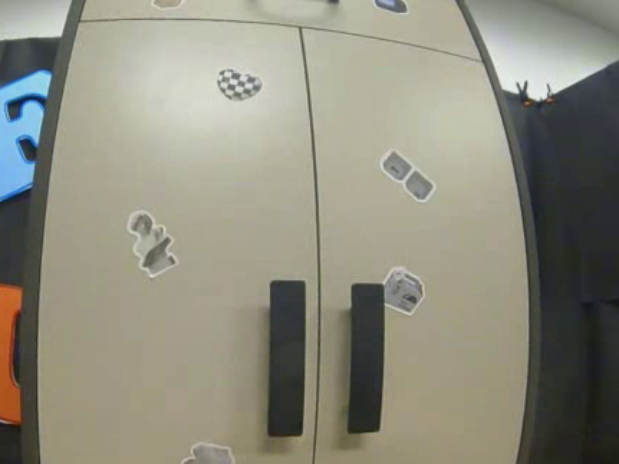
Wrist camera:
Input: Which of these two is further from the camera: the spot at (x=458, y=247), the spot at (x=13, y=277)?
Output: the spot at (x=13, y=277)
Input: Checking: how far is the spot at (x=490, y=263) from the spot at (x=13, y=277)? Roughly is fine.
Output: about 0.79m
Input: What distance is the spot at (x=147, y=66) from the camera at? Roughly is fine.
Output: about 0.42m
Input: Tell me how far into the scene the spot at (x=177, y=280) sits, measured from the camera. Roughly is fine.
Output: about 0.38m
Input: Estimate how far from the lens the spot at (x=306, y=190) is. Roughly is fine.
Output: about 0.43m
